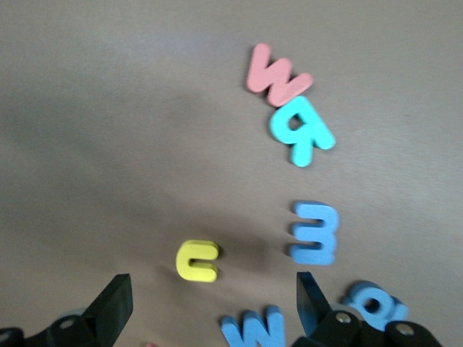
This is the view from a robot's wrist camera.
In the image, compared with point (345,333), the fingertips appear higher.
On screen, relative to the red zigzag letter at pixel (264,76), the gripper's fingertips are lower.
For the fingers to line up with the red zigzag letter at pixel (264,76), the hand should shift 2.8 cm right.
